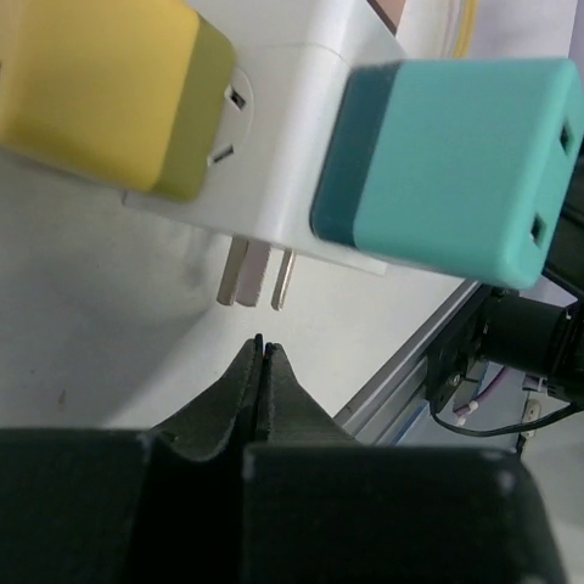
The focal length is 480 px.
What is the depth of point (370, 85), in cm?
9.9
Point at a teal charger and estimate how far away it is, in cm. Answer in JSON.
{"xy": [450, 161], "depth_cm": 8.7}
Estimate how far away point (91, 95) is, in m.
0.085
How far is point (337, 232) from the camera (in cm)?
10.0
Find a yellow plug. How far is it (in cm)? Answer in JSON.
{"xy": [105, 90], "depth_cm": 8.7}
